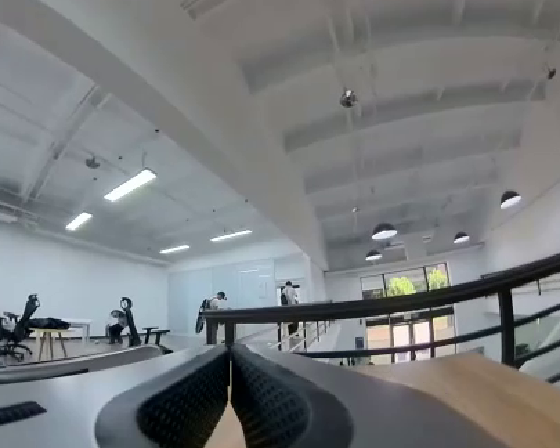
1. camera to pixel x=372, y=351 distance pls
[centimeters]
Close to 101.0 centimeters.
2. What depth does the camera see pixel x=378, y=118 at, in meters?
It's 3.590 meters away.
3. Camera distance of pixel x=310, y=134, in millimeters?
I'd say 3796 millimeters.
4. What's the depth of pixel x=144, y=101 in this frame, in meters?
Its depth is about 0.979 meters.
